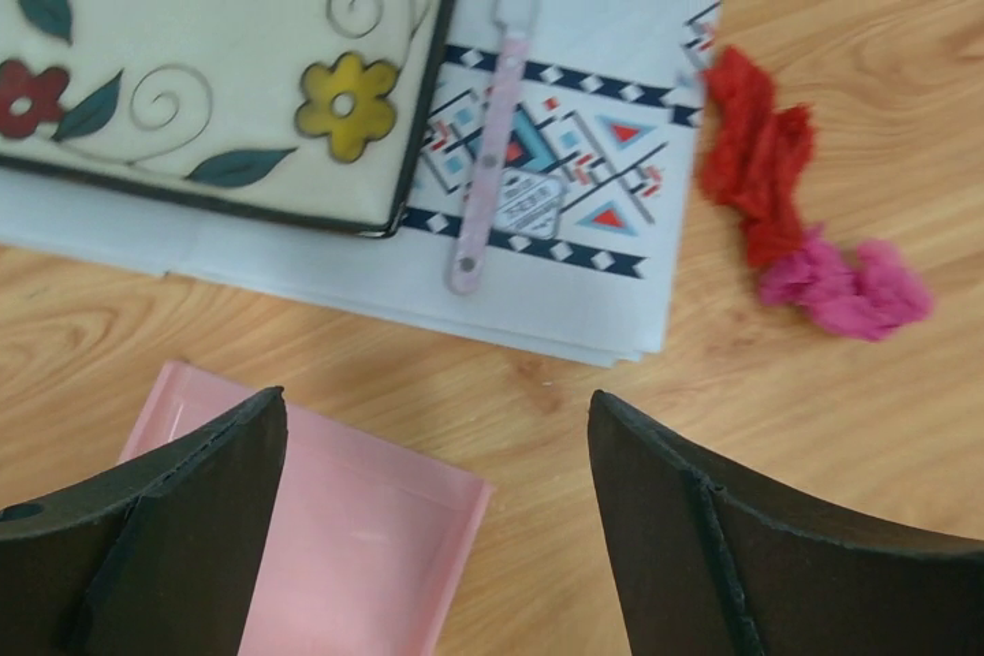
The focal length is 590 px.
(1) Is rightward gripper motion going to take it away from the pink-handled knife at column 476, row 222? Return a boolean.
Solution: False
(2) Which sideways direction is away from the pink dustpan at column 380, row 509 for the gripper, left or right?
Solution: Right.
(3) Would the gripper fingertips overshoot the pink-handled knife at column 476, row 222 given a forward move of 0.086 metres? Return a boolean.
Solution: False
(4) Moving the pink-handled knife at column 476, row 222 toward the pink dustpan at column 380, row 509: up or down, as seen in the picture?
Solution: Down.
